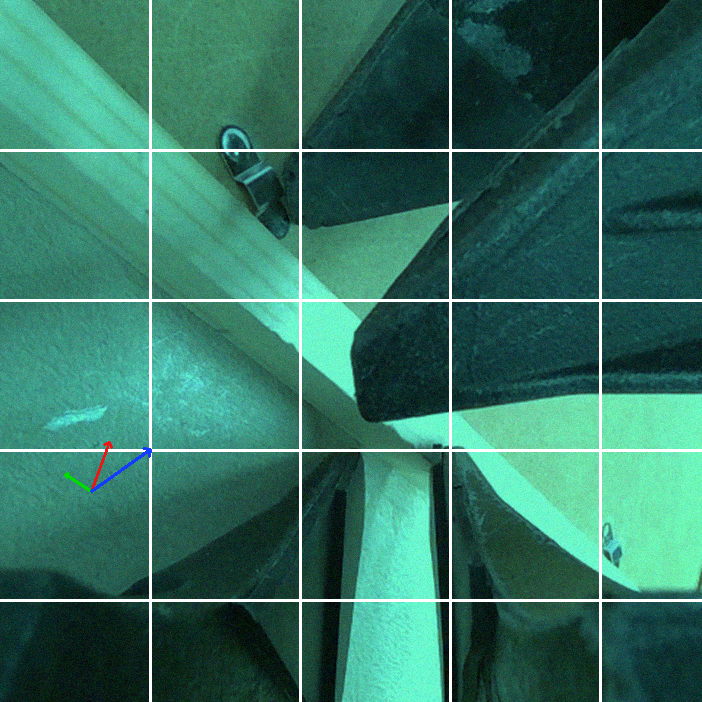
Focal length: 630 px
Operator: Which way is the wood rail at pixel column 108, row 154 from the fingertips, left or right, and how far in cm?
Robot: left: 3.9 centimetres
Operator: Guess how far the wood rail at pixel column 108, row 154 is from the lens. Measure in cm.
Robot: 9.1 centimetres
